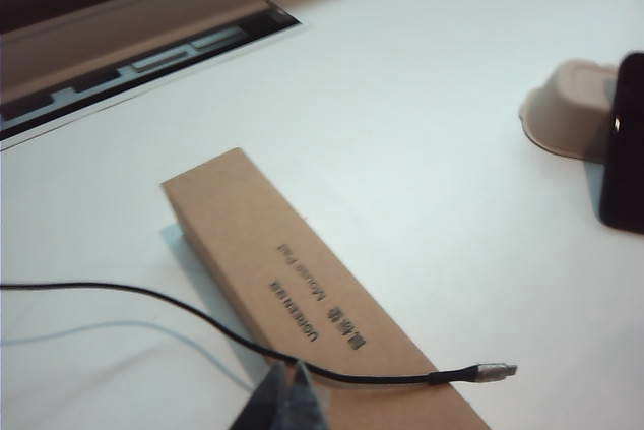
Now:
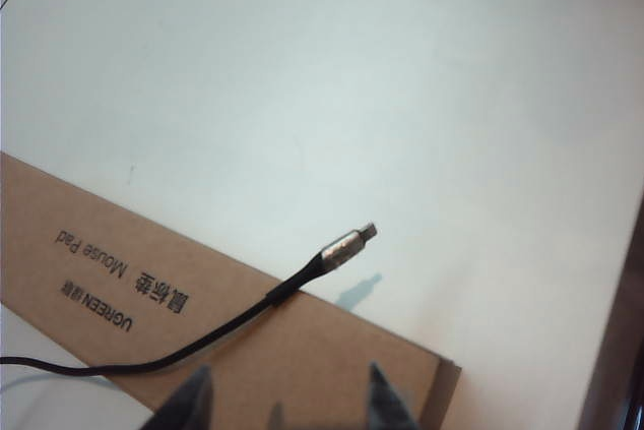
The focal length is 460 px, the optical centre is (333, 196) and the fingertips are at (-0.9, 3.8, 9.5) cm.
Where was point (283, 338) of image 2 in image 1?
[428, 410]
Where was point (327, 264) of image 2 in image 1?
[478, 376]
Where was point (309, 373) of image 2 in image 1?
out of view
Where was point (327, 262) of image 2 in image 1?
[479, 375]
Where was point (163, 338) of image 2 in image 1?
[337, 360]
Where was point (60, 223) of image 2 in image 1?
[284, 238]
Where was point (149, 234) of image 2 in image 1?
[349, 283]
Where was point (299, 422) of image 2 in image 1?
out of view
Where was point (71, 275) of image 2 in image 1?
[281, 279]
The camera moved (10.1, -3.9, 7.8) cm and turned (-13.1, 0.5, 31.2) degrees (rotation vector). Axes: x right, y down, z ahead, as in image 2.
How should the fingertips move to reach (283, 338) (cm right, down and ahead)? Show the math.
In image 1: (428, 410)
Lens distortion: small
With the camera's turn undone = (428, 410) rotated by (13.1, -0.5, -31.2) degrees = (483, 225)
Parallax in x = 483 − 283 = 200 px
Pixels from centre = 483 − 333 = 150 px
Depth = (focal length × move right − pixels from centre × move ahead) ÷ parallax = (460 × 10.1 − 150 × 7.8) ÷ 200 = (4646 − 1170) ÷ 200 = 3476 ÷ 200 = 17.4 cm
Right of the camera = (x − centre x) × depth ÷ focal length = (283 − 333) × 17.4 ÷ 460 = -1.9 cm
Down from the camera = (y − centre y) × depth ÷ focal length = (338 − 196) × 17.4 ÷ 460 = 5.4 cm
From the fingertips = (right, down, depth) − fingertips = (-1.9, 5.4, 17.4) − (-0.9, 3.8, 9.5) = (-1.0, 1.6, 7.9) cm
If I closed now, would that point be between the fingertips? no
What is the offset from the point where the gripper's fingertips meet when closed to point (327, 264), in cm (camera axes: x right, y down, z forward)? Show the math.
In image 1: (478, 376)
Lens distortion: small
With the camera's turn undone = (478, 376) rotated by (13.1, -0.5, -31.2) degrees = (510, 174)
Parallax in x = 510 − 327 = 183 px
Pixels from centre = 510 − 333 = 177 px
Depth = (focal length × move right − pixels from centre × move ahead) ÷ parallax = (460 × 10.1 − 177 × 7.8) ÷ 183 = (4646 − 1380.6) ÷ 183 = 3265.4 ÷ 183 = 17.8 cm
Right of the camera = (x − centre x) × depth ÷ focal length = (327 − 333) × 17.8 ÷ 460 = -0.2 cm
Down from the camera = (y − centre y) × depth ÷ focal length = (264 − 196) × 17.8 ÷ 460 = 2.6 cm
From the fingertips = (right, down, depth) − fingertips = (-0.2, 2.6, 17.8) − (-0.9, 3.8, 9.5) = (0.7, -1.2, 8.3) cm
If I closed now, would that point be between the fingertips? no
